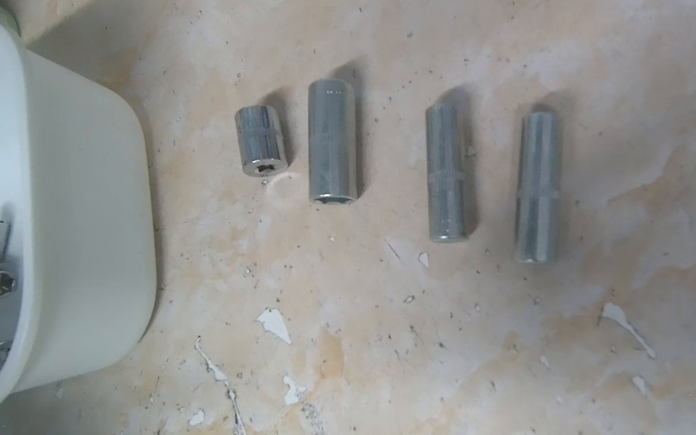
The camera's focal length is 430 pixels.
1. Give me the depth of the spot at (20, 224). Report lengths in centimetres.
The spot at (20, 224) appears at a camera distance of 30.7 centimetres.
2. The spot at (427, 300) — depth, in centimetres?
Looking through the camera, the spot at (427, 300) is about 16.6 centimetres away.
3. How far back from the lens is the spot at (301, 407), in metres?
The spot at (301, 407) lies at roughly 0.189 metres from the camera.
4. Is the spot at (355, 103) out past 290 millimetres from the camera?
no
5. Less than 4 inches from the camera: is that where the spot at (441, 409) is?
no
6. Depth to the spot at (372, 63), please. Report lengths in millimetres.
The z-distance from the camera to the spot at (372, 63) is 192 millimetres.
